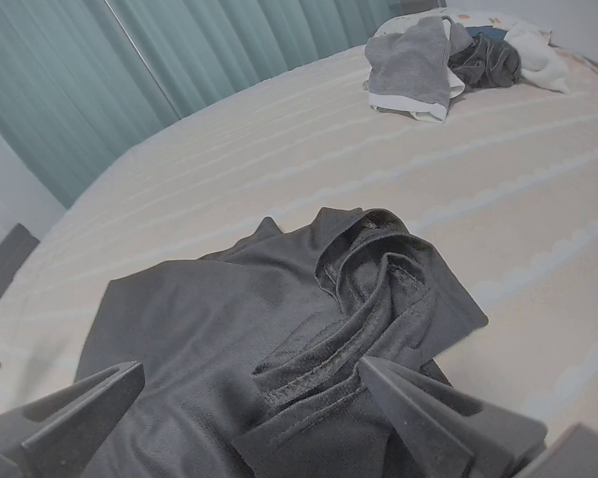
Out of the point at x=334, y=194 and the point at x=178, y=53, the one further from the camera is the point at x=178, y=53.
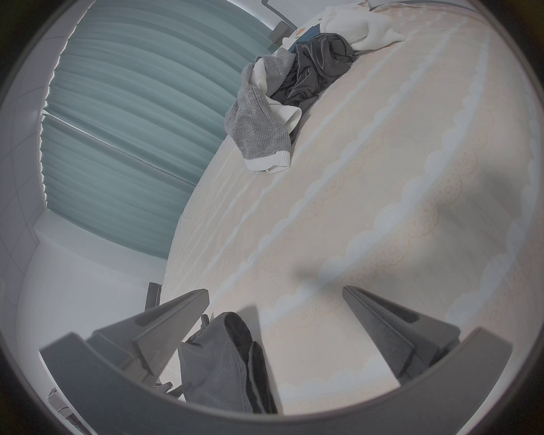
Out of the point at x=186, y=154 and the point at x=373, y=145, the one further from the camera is the point at x=186, y=154.
